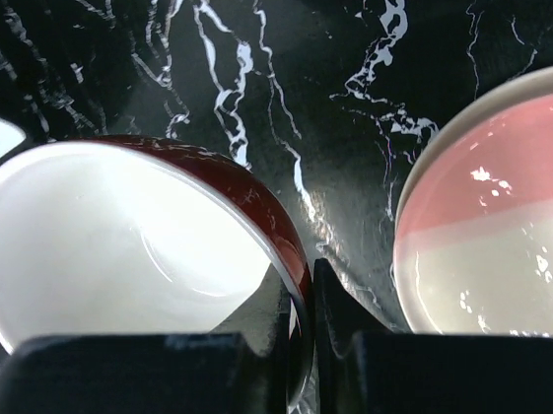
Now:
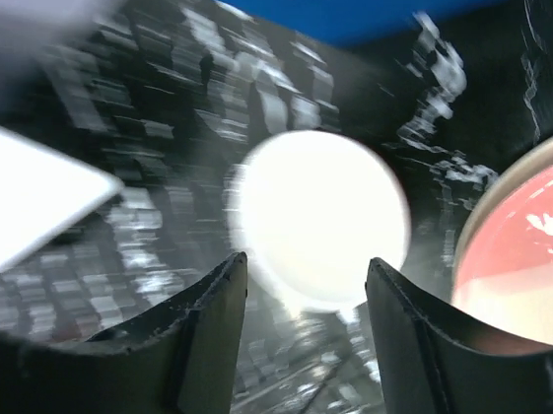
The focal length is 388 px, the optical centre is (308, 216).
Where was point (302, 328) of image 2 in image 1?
hidden
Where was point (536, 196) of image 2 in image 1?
[473, 149]
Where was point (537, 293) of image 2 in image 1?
[471, 243]
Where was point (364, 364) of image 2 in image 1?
hidden
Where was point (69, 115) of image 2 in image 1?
out of view
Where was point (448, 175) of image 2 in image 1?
[392, 129]
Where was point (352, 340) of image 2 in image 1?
hidden
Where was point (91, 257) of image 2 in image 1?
hidden
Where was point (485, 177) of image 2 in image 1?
[427, 131]
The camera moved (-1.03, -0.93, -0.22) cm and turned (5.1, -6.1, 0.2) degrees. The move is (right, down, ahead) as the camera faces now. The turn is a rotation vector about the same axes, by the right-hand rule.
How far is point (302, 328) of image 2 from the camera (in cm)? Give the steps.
Match in image 1: hidden, so can't triangulate
Depth ≈ 35.0 cm
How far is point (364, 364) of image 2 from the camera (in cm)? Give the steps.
Match in image 1: hidden, so can't triangulate
Depth ≈ 32.8 cm
